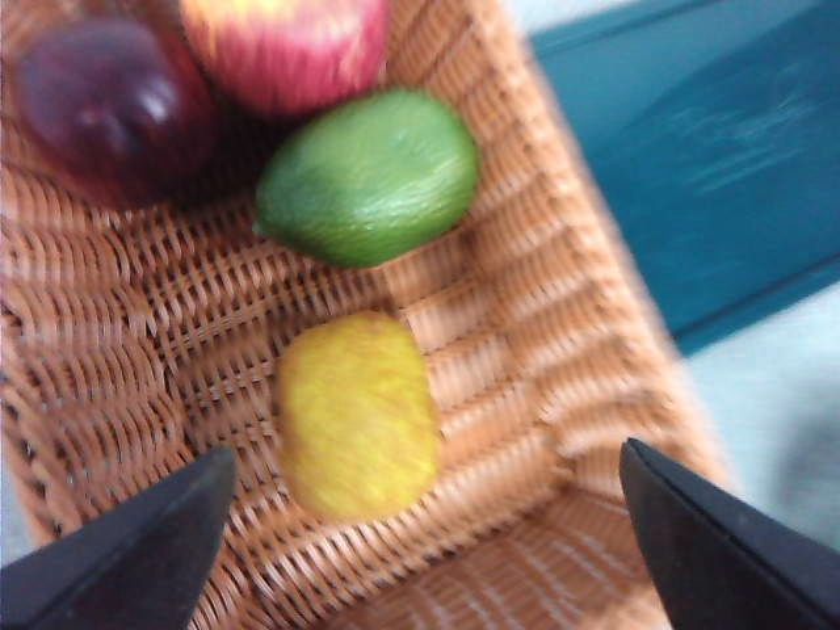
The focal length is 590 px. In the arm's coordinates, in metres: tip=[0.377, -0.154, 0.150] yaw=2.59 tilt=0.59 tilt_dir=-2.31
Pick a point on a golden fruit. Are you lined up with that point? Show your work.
Golden fruit: at (358, 415)
Where the gripper would land: (406, 456)
Gap right in the image ≈ -0.016 m
Gap up in the image ≈ 0.014 m
Image right, in the arm's axes = (cos(yaw), sin(yaw)) = (cos(2.59), sin(2.59)) = (-0.852, 0.524)
Image up, in the arm's axes = (-sin(yaw), cos(yaw)) = (-0.524, -0.852)
Move = gap right · image right + gap up · image up = -0.016 · (-0.852, 0.524) + 0.014 · (-0.524, -0.852) = (0.006, -0.020) m
Target = tip + move = (0.377, -0.154) + (0.006, -0.020) = (0.383, -0.174) m
Length of the move = √(0.006² + (-0.020)²) = 0.021 m
Lined up (within 0.02 m)? 0.021 ≥ 0.02, so no
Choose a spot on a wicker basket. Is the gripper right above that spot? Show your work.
Wicker basket: at (526, 330)
Where the gripper would land: (406, 456)
Gap right in the image ≈ 0.051 m
Gap up in the image ≈ 0.049 m
Image right, in the arm's axes = (cos(yaw), sin(yaw)) = (cos(2.59), sin(2.59)) = (-0.852, 0.524)
Image up, in the arm's axes = (-sin(yaw), cos(yaw)) = (-0.524, -0.852)
Move = gap right · image right + gap up · image up = 0.051 · (-0.852, 0.524) + 0.049 · (-0.524, -0.852) = (-0.069, -0.015) m
Target = tip + move = (0.377, -0.154) + (-0.069, -0.015) = (0.308, -0.169) m
Length of the move = √((-0.069)² + (-0.015)²) = 0.071 m
Lined up (within 0.02 m)? 0.071 ≥ 0.02, so no
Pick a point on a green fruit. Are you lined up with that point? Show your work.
Green fruit: at (369, 177)
Where the gripper would land: (406, 456)
Gap right in the image ≈ -0.014 m
Gap up in the image ≈ 0.091 m
Image right, in the arm's axes = (cos(yaw), sin(yaw)) = (cos(2.59), sin(2.59)) = (-0.852, 0.524)
Image up, in the arm's axes = (-sin(yaw), cos(yaw)) = (-0.524, -0.852)
Move = gap right · image right + gap up · image up = -0.014 · (-0.852, 0.524) + 0.091 · (-0.524, -0.852) = (-0.036, -0.085) m
Target = tip + move = (0.377, -0.154) + (-0.036, -0.085) = (0.341, -0.239) m
Length of the move = √((-0.036)² + (-0.085)²) = 0.092 m
Lined up (within 0.02 m)? 0.092 ≥ 0.02, so no
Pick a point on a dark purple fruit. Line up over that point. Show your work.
Dark purple fruit: at (113, 105)
Where the gripper would land: (406, 456)
Gap right in the image ≈ -0.091 m
Gap up in the image ≈ 0.106 m
Image right, in the arm's axes = (cos(yaw), sin(yaw)) = (cos(2.59), sin(2.59)) = (-0.852, 0.524)
Image up, in the arm's axes = (-sin(yaw), cos(yaw)) = (-0.524, -0.852)
Move = gap right · image right + gap up · image up = -0.091 · (-0.852, 0.524) + 0.106 · (-0.524, -0.852) = (0.022, -0.138) m
Target = tip + move = (0.377, -0.154) + (0.022, -0.138) = (0.399, -0.292) m
Length of the move = √(0.022² + (-0.138)²) = 0.140 m
Lined up before moving (within 0.02 m)? 0.140 ≥ 0.02, so no
